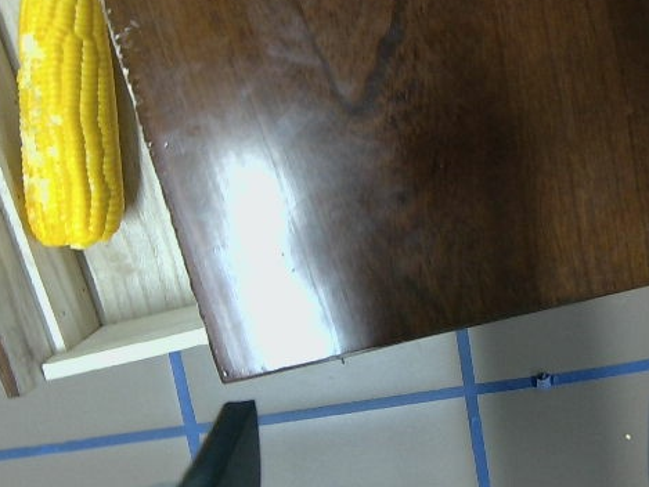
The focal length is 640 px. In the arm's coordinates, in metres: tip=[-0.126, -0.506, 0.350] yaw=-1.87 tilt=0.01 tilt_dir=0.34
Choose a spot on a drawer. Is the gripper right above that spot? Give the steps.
Drawer: pixel (61, 310)
Spot straight below the gripper: (429, 268)
Offset right in the image ~ -0.220 m
Offset up in the image ~ -0.040 m
Image right, in the arm's axes = (cos(yaw), sin(yaw)) = (cos(-1.87), sin(-1.87)) = (-0.295, -0.956)
Image up, in the arm's axes = (-sin(yaw), cos(yaw)) = (0.956, -0.295)
Move = offset right * image right + offset up * image up = -0.220 * (-0.295, -0.956) + (-0.040) * (0.956, -0.295) = (0.027, 0.222) m
Goal = tip + move = (-0.126, -0.506) + (0.027, 0.222) = (-0.099, -0.284) m
Length of the move = sqrt(0.027**2 + 0.222**2) = 0.224 m
Lined up (within 0.02 m)? 0.224 >= 0.02, so no
